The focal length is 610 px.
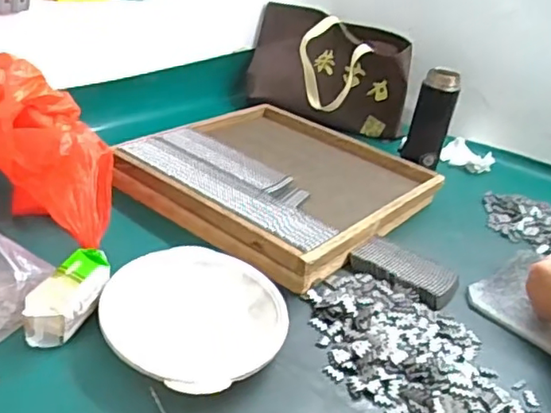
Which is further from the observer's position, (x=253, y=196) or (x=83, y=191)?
(x=253, y=196)

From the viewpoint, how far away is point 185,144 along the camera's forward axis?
0.977 meters

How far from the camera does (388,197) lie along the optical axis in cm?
96.0

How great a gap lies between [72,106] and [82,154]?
0.347ft

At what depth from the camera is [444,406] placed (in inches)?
24.36

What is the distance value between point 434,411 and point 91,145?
0.508 metres

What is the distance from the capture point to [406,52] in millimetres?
1131

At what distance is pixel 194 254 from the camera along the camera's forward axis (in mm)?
755

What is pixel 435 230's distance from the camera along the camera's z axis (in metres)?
0.960

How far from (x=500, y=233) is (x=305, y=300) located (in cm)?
39.2

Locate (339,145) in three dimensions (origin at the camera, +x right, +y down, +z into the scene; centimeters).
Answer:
(11.4, -11.0, 109.8)

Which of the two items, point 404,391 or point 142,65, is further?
point 142,65

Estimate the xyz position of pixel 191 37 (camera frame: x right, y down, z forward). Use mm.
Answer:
(-168, -337, 1202)

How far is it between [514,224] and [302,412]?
566 mm

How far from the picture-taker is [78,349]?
619 mm

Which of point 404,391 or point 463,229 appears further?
point 463,229

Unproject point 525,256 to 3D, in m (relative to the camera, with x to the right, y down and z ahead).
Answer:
(0.368, 0.073, 0.908)

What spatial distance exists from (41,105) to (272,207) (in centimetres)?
33.6

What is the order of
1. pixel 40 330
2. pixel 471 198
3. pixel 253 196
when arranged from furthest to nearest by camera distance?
pixel 471 198 > pixel 253 196 > pixel 40 330

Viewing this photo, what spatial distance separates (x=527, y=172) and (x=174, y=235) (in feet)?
2.261

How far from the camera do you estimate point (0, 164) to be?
0.738m

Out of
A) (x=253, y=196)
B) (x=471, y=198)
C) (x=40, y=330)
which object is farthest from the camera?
(x=471, y=198)

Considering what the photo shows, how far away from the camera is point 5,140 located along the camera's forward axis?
2.362ft
